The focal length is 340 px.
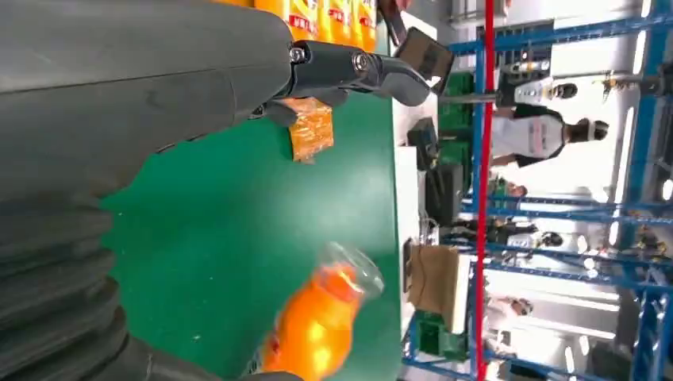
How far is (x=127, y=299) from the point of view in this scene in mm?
296

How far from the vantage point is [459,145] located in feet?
7.134

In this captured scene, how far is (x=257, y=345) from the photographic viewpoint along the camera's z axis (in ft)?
1.489
